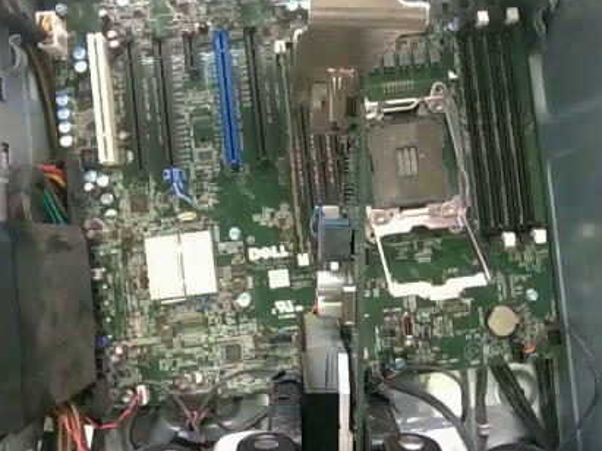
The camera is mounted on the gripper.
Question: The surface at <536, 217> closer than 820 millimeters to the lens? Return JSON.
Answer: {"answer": true}

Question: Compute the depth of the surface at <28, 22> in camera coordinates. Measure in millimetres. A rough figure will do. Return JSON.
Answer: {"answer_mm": 334}

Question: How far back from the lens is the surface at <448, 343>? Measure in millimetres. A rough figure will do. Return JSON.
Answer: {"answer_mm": 388}

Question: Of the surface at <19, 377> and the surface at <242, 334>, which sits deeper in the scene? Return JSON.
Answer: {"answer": "surface at <242, 334>"}

